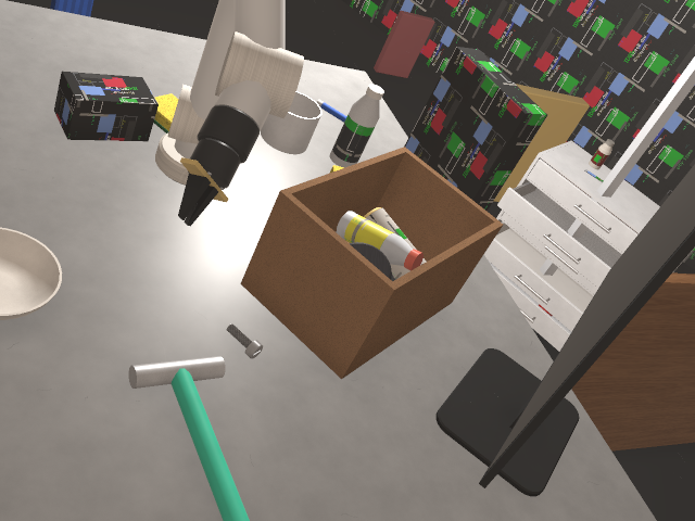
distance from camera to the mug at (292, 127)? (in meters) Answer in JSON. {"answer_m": 1.38}
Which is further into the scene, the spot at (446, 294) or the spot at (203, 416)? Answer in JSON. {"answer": "spot at (446, 294)"}
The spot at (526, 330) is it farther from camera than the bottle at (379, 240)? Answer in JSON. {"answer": true}
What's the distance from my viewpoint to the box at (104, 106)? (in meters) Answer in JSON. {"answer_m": 1.19}
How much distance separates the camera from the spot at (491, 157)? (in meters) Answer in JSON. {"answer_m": 1.27}
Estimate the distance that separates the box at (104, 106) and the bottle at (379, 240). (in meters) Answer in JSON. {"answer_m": 0.47}
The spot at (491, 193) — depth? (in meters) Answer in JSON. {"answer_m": 1.32}
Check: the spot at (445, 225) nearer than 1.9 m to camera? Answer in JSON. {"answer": true}
